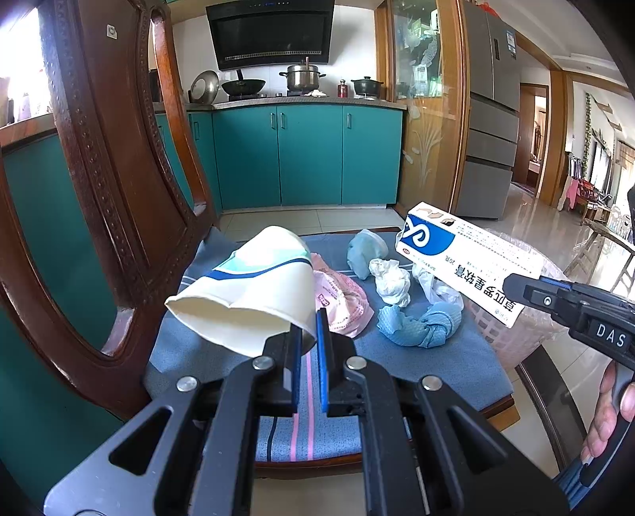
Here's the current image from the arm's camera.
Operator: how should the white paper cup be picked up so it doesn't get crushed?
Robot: grip it gently, with light pressure
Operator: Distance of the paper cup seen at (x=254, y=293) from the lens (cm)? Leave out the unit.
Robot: 12.0
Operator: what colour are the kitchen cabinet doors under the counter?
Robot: teal
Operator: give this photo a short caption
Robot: a handheld gripper holds a white box above a chair scattered with crumpled items, with a kitchen behind.
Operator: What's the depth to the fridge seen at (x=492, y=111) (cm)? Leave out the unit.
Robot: 114.0
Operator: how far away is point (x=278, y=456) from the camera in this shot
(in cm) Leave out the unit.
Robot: 15.2
